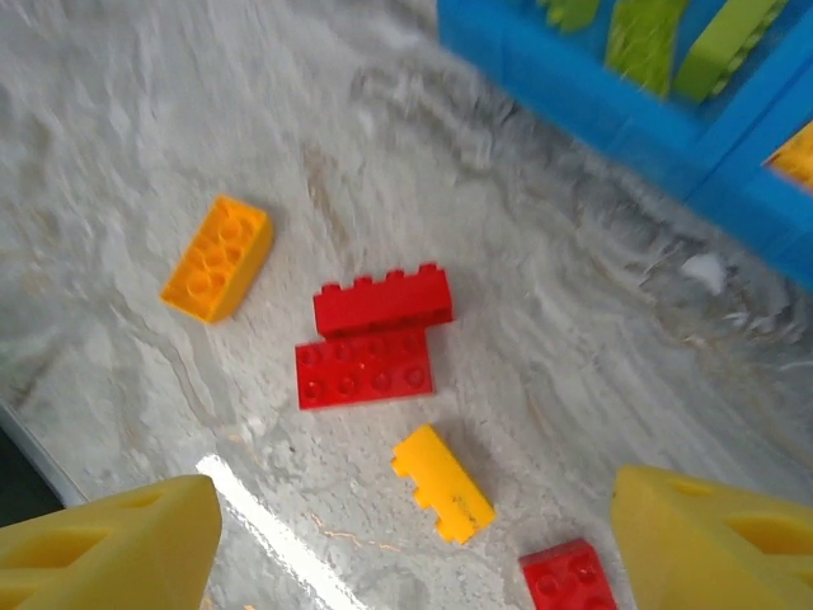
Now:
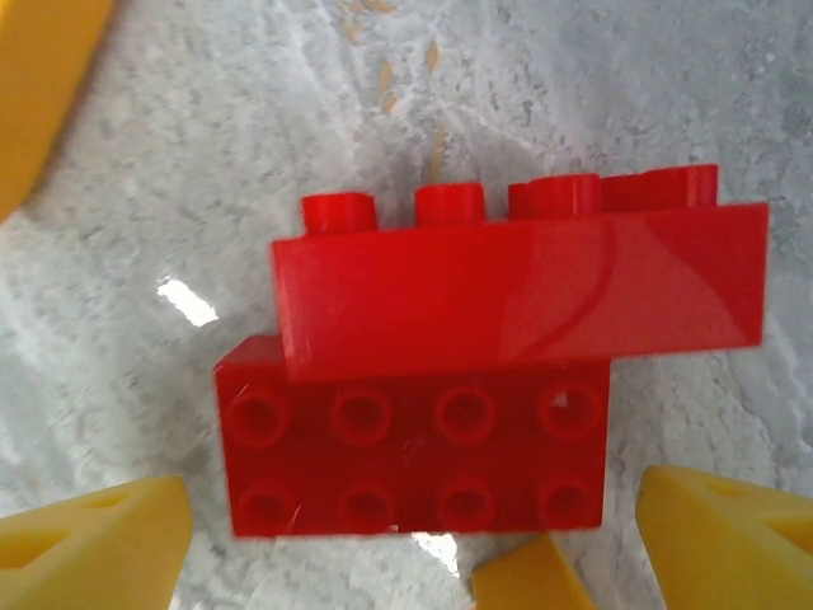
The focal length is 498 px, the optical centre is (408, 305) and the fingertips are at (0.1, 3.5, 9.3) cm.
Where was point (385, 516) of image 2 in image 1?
[353, 389]
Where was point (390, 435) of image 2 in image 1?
[351, 358]
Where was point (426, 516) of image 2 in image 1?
[367, 389]
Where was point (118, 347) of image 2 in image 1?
[258, 362]
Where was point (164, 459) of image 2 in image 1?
[272, 405]
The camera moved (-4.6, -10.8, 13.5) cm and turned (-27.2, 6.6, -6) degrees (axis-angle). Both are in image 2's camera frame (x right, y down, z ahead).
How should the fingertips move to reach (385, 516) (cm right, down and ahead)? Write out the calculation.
In image 1: (353, 389)
Lens distortion: small
Corrected for the turn = (353, 389) rotated by (27.2, -6.6, 6) degrees = (294, 136)
Parallax in y = 136 - 516 = -380 px
Pixels from centre = 136 - 305 = -169 px
Depth = (focal length * move down - pixels from centre * move ahead) / parallax = (498 * (-10.8) - (-169) * 13.5) / (-380) = (-5378.4 - (-2281.5)) / (-380) = -3096.9 / (-380) = 8.1 cm
Right of the camera = (x - centre x) * depth / focal length = (385 - 408) * 8.1 / 498 = -0.4 cm
Down from the camera = (y - centre y) * depth / focal length = (516 - 305) * 8.1 / 498 = 3.4 cm
Offset = (right, down, depth) - fingertips = (-0.4, 3.4, 8.1) - (0.1, 3.5, 9.3) = (-0.5, -0.1, -1.2) cm
Between the fingers? yes
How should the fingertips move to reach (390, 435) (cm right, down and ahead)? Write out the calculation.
In image 1: (351, 358)
Lens distortion: small
Corrected for the turn = (351, 358) rotated by (27.2, -6.6, 6) degrees = (292, 101)
Parallax in y = 101 - 435 = -334 px
Pixels from centre = 101 - 305 = -204 px
Depth = (focal length * move down - pixels from centre * move ahead) / parallax = (498 * (-10.8) - (-204) * 13.5) / (-334) = (-5378.4 - (-2754)) / (-334) = -2624.4 / (-334) = 7.9 cm
Right of the camera = (x - centre x) * depth / focal length = (390 - 408) * 7.9 / 498 = -0.3 cm
Down from the camera = (y - centre y) * depth / focal length = (435 - 305) * 7.9 / 498 = 2.1 cm
Offset = (right, down, depth) - fingertips = (-0.3, 2.1, 7.9) - (0.1, 3.5, 9.3) = (-0.4, -1.4, -1.4) cm
Between the fingers? no
